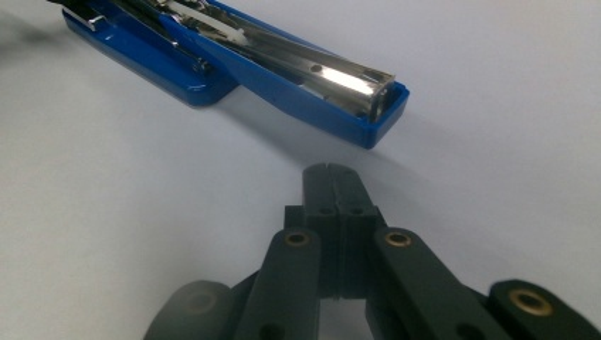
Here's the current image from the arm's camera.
Of the pair the point at (116,163) and the stapler located at (284,64), the one farther out is the point at (116,163).
Of the pair the point at (357,170) and the point at (142,19), the one farther out is the point at (142,19).
Of the pair the point at (594,115) and the point at (499,208), the one farther out is the point at (594,115).
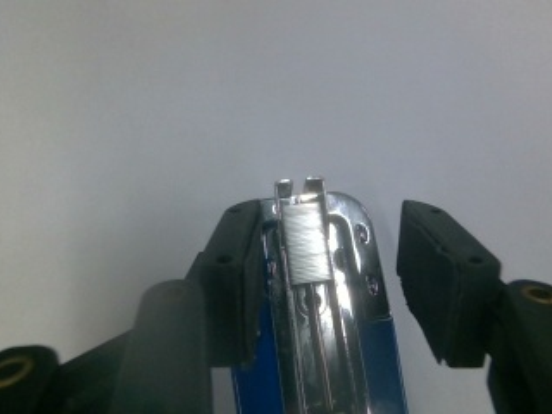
Of the pair the stapler located at (359,250) and the point at (137,242), the one farther out is the point at (137,242).
Of the pair the point at (425,35) and the point at (397,354), the one farther out is the point at (425,35).
Of the pair the point at (432,90) and the point at (335,226), the one farther out is the point at (432,90).
